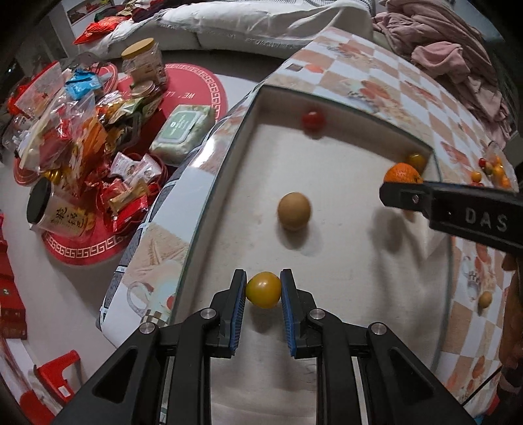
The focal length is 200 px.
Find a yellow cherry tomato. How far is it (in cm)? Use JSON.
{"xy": [264, 286], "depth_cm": 10.8}
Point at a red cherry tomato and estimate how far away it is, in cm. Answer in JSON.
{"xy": [313, 121], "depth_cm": 17.7}
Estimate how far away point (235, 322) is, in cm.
7.7
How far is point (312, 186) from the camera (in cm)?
16.7
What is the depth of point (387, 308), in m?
0.135
